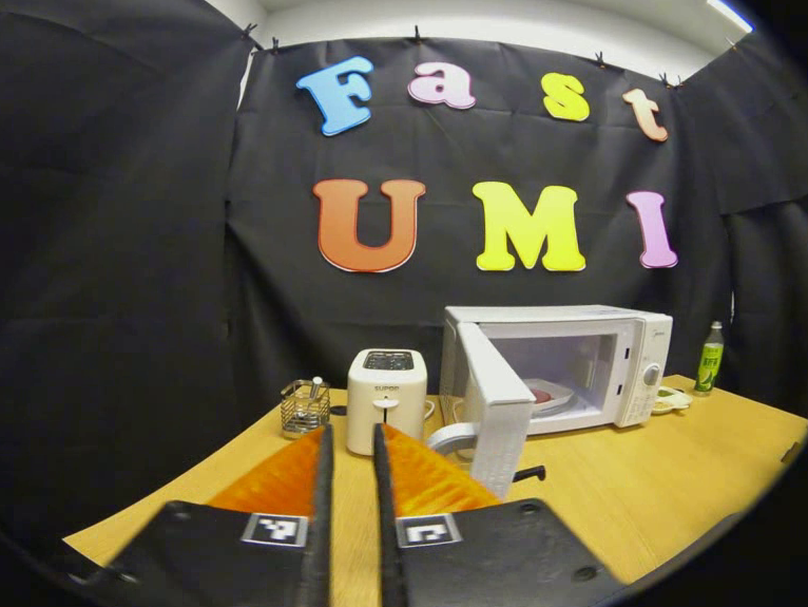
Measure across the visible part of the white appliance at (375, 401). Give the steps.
Real size ~ 11.2 cm
Endpoints: (347, 400), (426, 403)
Apparent size = sqrt((426 - 347)**2 + (403 - 400)**2) = 79 px
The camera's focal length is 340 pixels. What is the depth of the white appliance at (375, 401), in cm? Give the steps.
Distance from the camera = focal length * real size / apparent size = 340 * 11.2 / 79 = 48.2 cm
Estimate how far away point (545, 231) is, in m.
0.883
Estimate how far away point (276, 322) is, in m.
0.927
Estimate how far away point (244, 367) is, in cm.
91.1
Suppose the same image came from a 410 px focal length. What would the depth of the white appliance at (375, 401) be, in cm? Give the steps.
Distance from the camera = focal length * real size / apparent size = 410 * 11.2 / 79 = 58.1 cm
